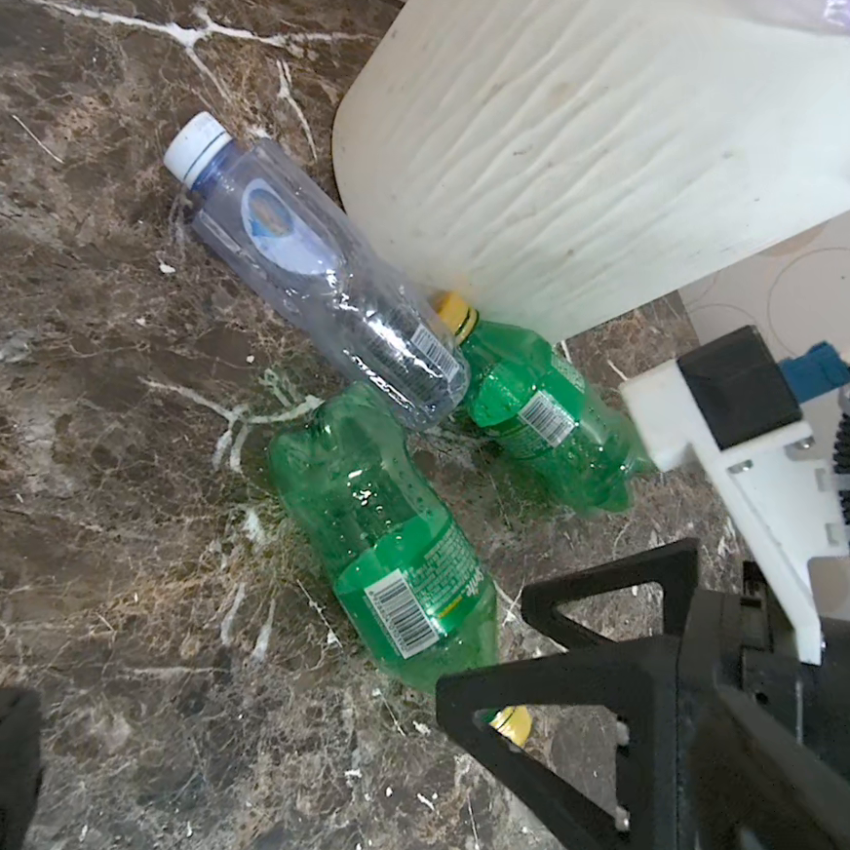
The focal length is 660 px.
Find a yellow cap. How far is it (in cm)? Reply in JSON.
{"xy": [451, 304], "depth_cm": 36.4}
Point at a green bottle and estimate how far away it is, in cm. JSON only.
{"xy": [536, 406], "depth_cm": 36.2}
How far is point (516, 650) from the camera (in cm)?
35.3
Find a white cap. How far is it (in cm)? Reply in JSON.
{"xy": [198, 142], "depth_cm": 30.3}
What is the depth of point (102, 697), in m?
0.233
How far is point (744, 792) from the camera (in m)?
0.082
